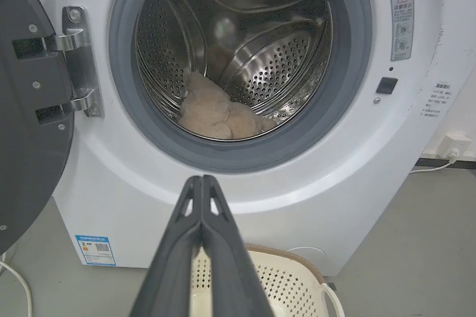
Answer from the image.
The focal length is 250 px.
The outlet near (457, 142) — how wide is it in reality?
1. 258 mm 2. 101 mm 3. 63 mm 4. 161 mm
2
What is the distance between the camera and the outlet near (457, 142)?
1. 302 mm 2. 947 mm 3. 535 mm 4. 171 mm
2
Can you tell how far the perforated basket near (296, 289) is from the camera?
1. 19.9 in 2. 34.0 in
1
